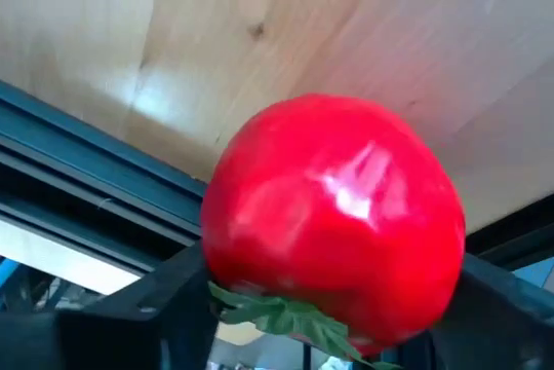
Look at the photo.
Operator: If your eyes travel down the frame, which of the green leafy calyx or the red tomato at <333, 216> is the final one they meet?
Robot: the green leafy calyx
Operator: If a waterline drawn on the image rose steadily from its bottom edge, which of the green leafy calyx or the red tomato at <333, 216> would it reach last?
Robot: the red tomato
